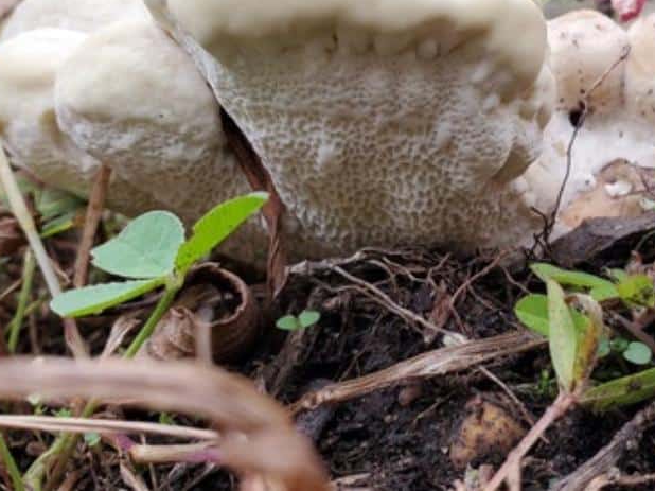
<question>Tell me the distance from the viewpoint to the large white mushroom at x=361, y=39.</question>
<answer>24.2 cm</answer>
